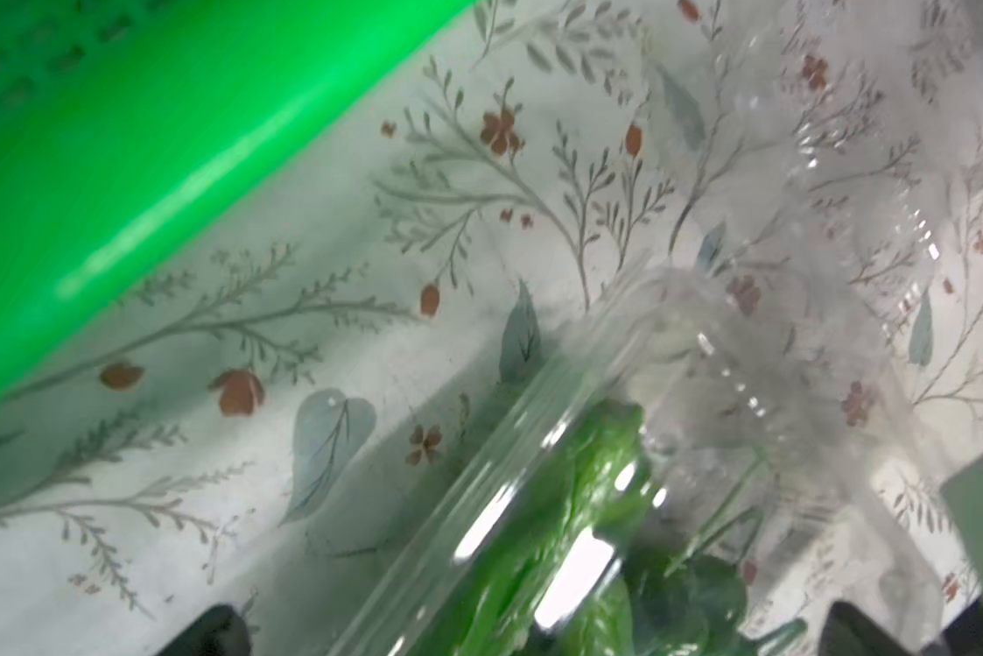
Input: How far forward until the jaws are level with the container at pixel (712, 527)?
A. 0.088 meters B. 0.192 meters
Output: A. 0.088 meters
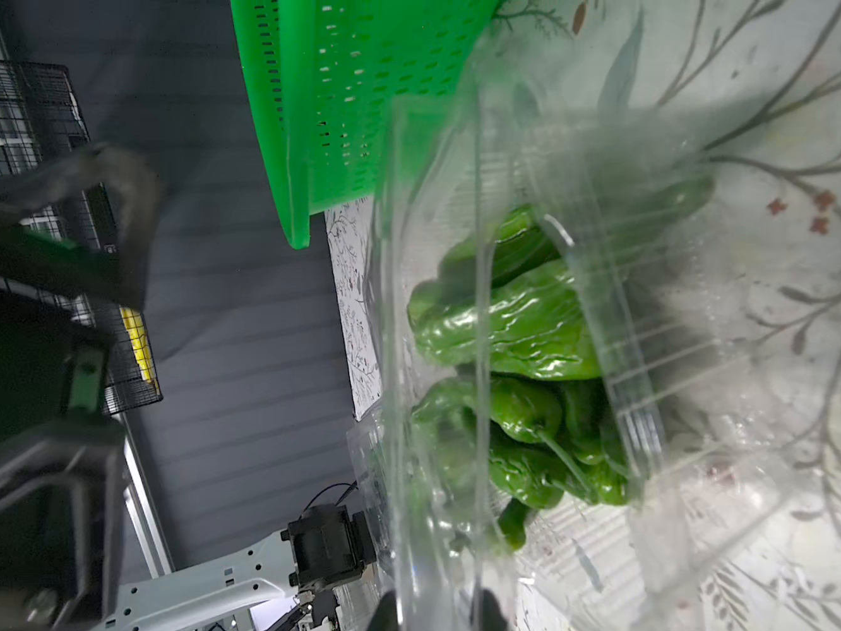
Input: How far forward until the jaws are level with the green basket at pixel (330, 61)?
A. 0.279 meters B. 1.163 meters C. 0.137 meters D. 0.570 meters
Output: C. 0.137 meters
